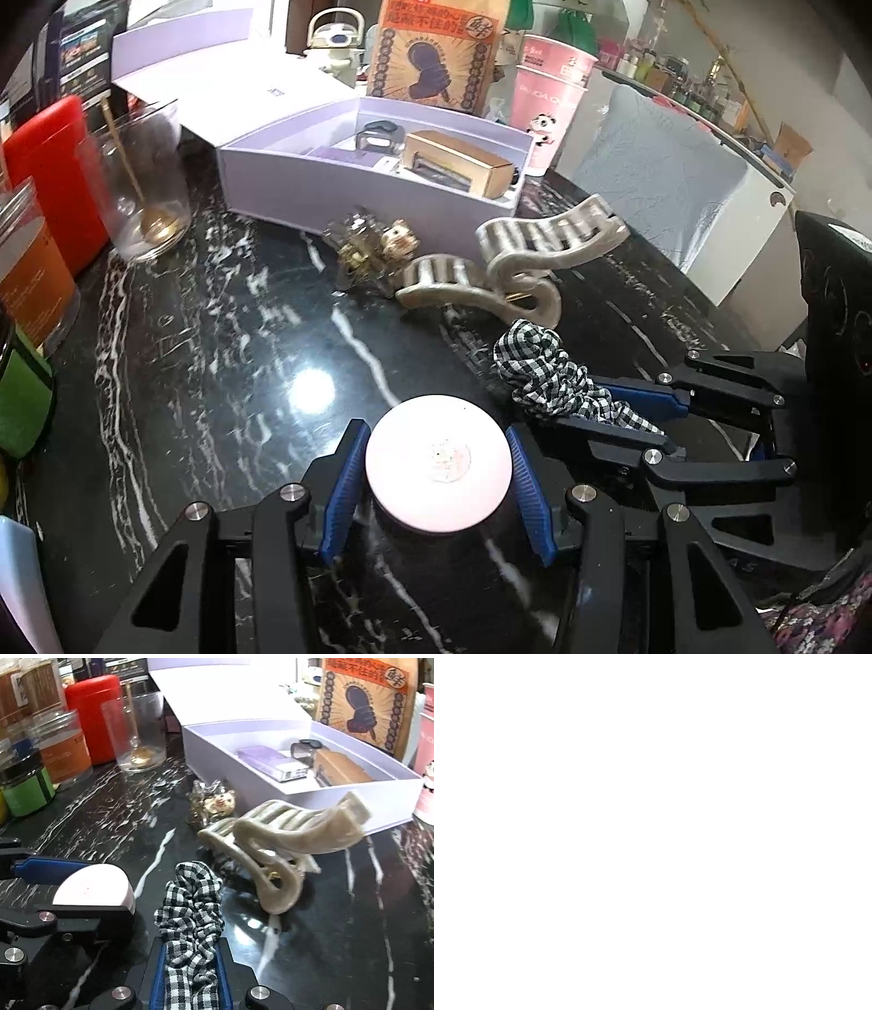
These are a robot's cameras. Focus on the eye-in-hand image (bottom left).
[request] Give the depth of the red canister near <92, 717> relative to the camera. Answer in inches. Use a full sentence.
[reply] Measured from the camera, the red canister near <92, 717> is 12.8 in away.
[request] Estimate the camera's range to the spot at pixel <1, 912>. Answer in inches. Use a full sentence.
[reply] Measured from the camera, the spot at pixel <1, 912> is 2.6 in away.
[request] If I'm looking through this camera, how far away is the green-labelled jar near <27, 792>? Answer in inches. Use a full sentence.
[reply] In this image, the depth of the green-labelled jar near <27, 792> is roughly 9.8 in.
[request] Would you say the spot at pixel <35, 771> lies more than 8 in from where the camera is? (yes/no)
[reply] yes
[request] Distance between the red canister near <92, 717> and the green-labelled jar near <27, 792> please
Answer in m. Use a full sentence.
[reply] The distance of the red canister near <92, 717> from the green-labelled jar near <27, 792> is about 0.157 m.
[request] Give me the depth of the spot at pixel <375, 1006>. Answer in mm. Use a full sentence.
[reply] Relative to the camera, the spot at pixel <375, 1006> sits at a depth of 95 mm.
